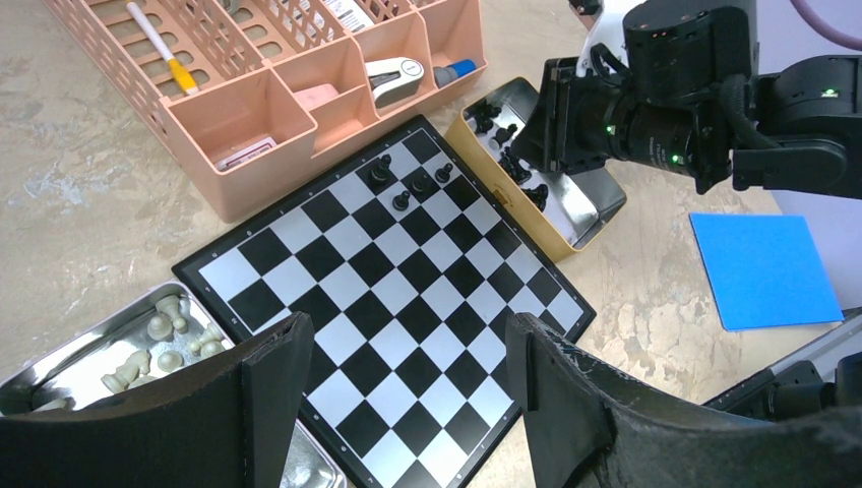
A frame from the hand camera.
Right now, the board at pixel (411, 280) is 9.7 inches from the gripper tips.
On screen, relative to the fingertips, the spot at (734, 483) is lower.
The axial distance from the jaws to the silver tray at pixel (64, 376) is 2.0 inches.
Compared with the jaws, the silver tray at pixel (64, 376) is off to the left.
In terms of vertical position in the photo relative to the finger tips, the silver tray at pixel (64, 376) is further down.
